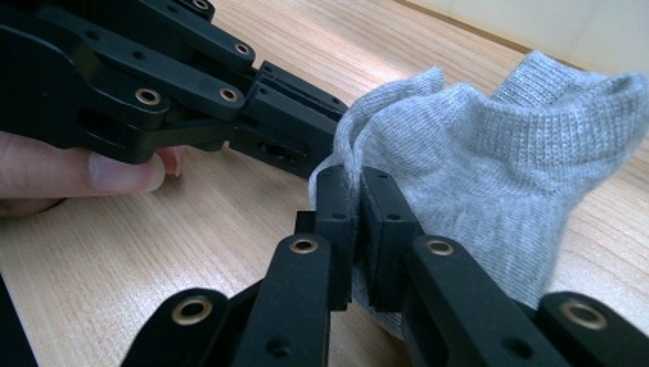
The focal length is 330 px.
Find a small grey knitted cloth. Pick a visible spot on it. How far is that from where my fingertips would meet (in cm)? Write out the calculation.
Where the fingertips would meet: at (350, 202), depth ≈ 11.2 cm
Small grey knitted cloth: at (495, 161), depth ≈ 8.3 cm
Ahead = object depth - fingertip depth = 8.3 - 11.2 = -2.9 cm
Right of the fingertips ≈ 3.4 cm
Down from the fingertips ≈ -1.2 cm
Total distance = √(ahead² + right² + down²) = √((-2.9)² + 3.4² + (-1.2)²) = 4.6 cm
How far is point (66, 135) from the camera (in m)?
0.08
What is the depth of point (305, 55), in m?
0.17
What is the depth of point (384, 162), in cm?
9.3
